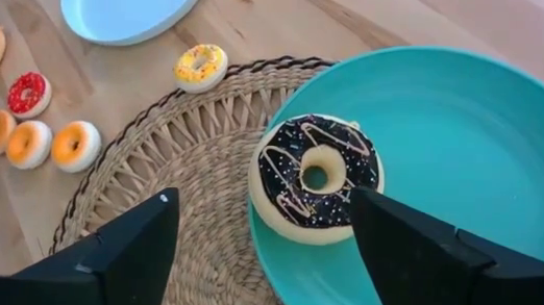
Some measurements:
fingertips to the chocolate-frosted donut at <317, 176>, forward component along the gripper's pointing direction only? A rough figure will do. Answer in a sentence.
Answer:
In the gripper's forward direction, the gap from the tips to the chocolate-frosted donut at <317, 176> measures 102 millimetres.
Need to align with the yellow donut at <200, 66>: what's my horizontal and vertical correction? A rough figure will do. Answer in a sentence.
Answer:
In the wrist camera view, aligning the jaws with the yellow donut at <200, 66> takes a move of 43 millimetres left and 20 millimetres up.
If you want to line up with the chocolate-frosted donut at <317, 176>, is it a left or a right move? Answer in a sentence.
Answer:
Aligning the TCP with the chocolate-frosted donut at <317, 176> requires a shift to the right.
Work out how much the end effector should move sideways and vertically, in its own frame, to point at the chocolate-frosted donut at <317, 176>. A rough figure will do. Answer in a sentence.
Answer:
The in-plane displacement from the gripper axis to the chocolate-frosted donut at <317, 176> amounts to 40 millimetres right and 37 millimetres down.
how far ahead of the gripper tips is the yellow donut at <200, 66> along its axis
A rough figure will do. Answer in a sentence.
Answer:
The axial distance from the jaws to the yellow donut at <200, 66> is 197 millimetres.
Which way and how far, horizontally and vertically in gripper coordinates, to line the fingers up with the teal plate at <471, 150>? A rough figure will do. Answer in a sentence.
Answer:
The alignment correction needed for the teal plate at <471, 150> in gripper coordinates is 142 millimetres right and 23 millimetres down.
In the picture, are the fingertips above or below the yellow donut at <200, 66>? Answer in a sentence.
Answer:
In the picture, the fingertips are below the yellow donut at <200, 66>.
